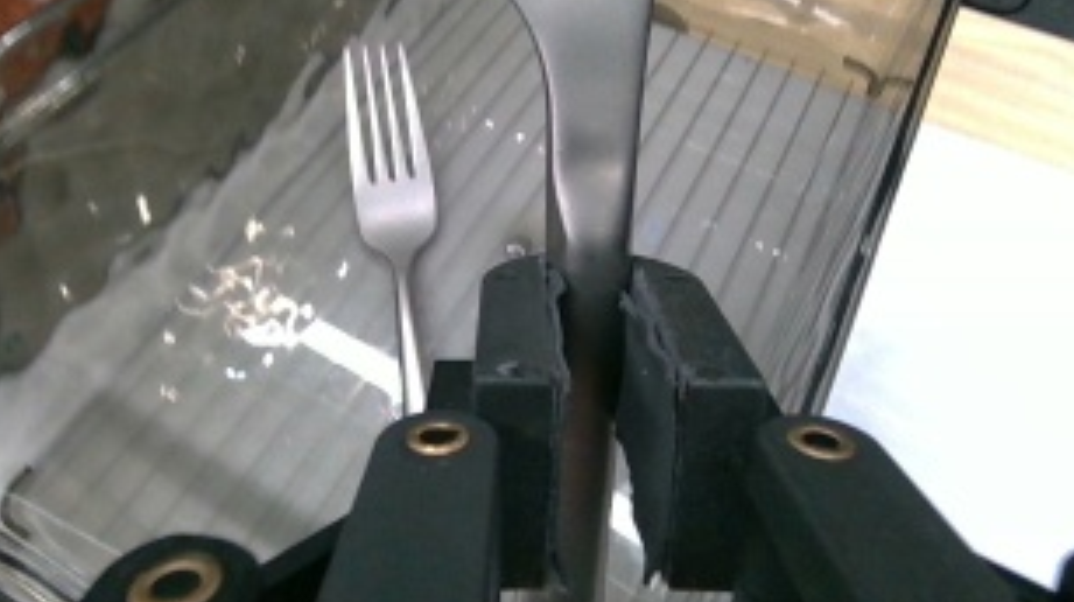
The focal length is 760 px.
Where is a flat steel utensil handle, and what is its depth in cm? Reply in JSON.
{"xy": [578, 36], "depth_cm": 9.2}
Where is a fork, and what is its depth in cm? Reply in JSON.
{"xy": [390, 173], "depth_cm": 22.7}
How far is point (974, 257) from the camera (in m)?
0.218
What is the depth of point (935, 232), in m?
0.223
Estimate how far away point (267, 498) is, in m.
0.180
